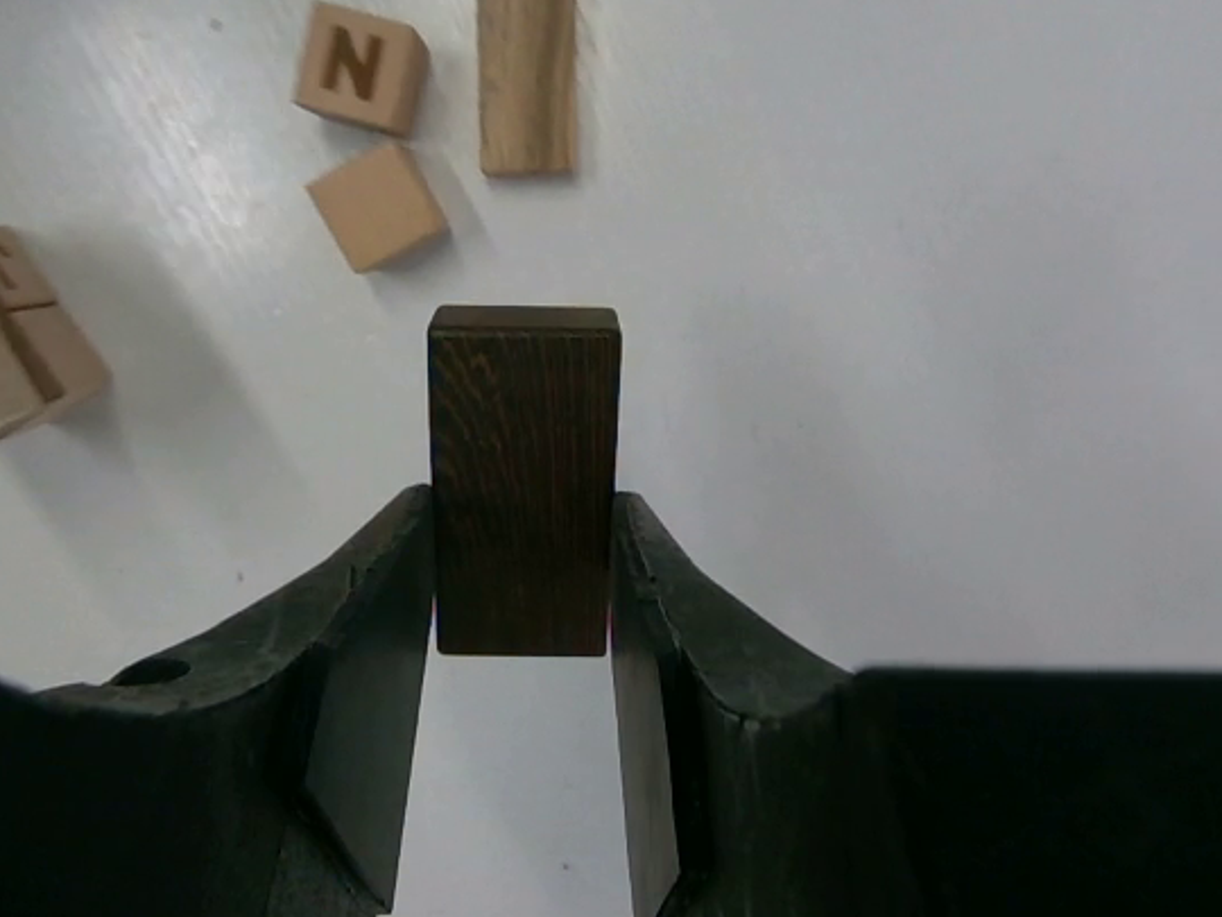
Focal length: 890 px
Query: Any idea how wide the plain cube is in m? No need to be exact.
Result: Approximately 0.03 m.
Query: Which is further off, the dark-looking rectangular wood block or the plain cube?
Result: The plain cube.
